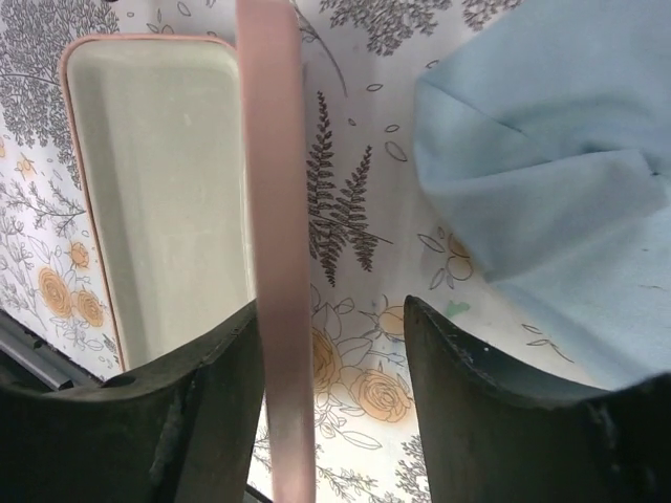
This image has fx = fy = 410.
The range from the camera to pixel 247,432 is 0.113 metres.
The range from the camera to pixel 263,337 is 0.120 metres.
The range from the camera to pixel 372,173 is 0.155 metres.
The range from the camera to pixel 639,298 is 0.126 metres.
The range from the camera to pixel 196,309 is 0.194 metres.
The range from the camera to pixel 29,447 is 0.040 metres.
